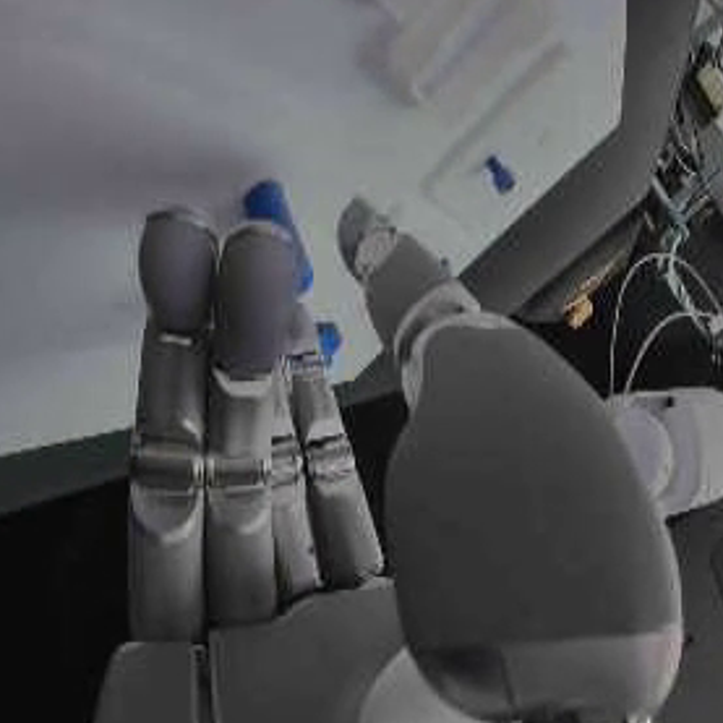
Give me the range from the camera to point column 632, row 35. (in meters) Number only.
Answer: 0.158
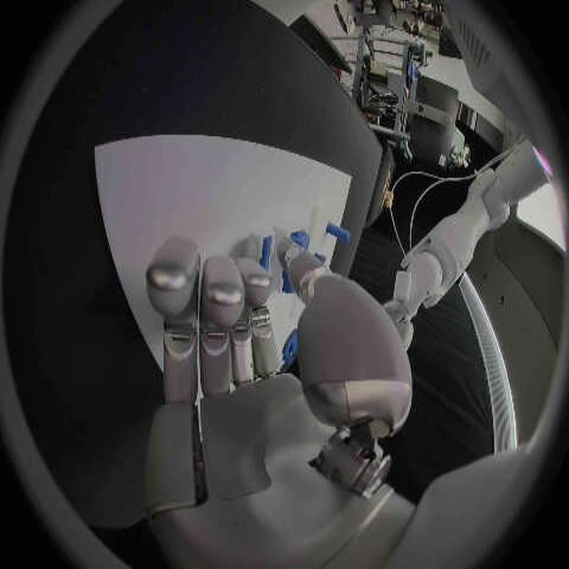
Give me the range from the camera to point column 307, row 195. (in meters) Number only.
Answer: 0.195
